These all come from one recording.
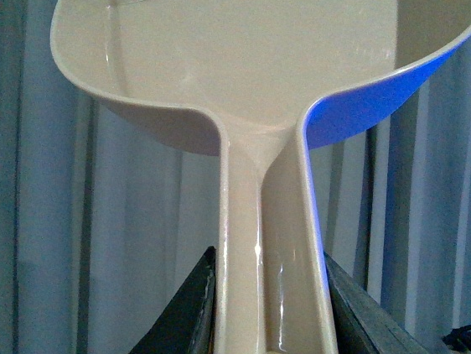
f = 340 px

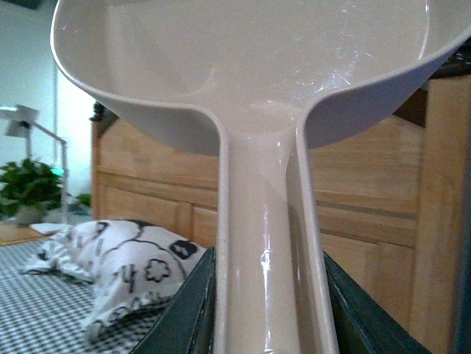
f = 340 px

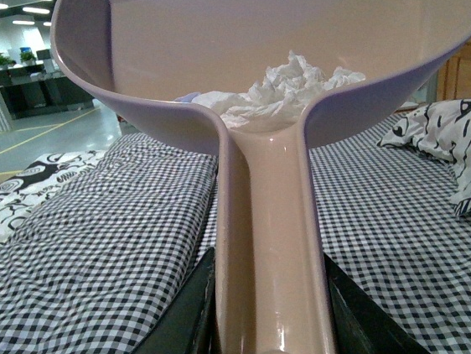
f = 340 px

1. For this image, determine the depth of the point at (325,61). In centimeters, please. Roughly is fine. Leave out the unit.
19
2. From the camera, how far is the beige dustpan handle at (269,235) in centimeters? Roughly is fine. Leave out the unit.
10
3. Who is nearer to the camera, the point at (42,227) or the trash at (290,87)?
trash at (290,87)
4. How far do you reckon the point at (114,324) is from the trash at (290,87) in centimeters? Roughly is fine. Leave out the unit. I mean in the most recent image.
49
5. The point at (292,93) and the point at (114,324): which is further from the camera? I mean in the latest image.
point at (114,324)
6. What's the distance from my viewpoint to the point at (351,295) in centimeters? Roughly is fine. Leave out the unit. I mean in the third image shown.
7
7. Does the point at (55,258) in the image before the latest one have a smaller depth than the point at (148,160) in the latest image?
yes
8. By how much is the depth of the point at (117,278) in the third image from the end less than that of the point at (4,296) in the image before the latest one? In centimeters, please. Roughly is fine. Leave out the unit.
16
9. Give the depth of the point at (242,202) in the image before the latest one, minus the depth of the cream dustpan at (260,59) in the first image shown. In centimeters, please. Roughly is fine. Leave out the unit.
-9
